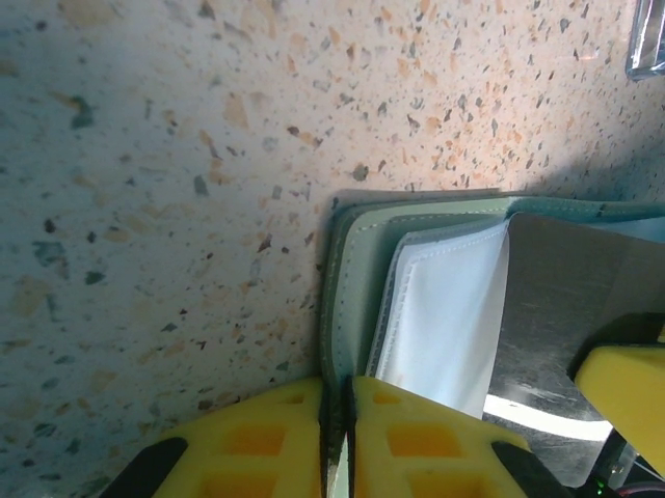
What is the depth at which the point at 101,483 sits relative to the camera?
0.07 m

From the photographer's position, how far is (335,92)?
6.7cm

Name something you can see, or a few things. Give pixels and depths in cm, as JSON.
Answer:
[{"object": "dark grey credit card", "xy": [561, 301], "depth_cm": 11.9}, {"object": "white inner pocket", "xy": [442, 312], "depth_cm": 10.2}, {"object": "card holder", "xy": [358, 260], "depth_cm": 8.1}]

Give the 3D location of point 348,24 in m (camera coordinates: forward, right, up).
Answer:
(0.064, 0.003, 0.036)

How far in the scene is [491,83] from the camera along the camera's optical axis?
0.299 ft

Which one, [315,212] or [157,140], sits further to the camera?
[315,212]

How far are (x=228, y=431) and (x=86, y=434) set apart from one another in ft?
0.07

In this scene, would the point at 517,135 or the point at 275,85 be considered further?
the point at 517,135

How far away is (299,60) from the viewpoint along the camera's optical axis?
62 millimetres

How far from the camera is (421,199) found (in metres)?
0.09

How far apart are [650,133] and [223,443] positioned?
0.19 meters

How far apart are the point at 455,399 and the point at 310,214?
8.2 cm

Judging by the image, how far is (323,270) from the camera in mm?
80

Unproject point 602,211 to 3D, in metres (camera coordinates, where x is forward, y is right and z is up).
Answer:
(0.143, 0.096, 0.013)

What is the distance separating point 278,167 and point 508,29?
6.3cm

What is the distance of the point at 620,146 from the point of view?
5.89 inches

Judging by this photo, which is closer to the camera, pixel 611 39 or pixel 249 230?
pixel 249 230

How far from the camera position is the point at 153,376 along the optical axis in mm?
65
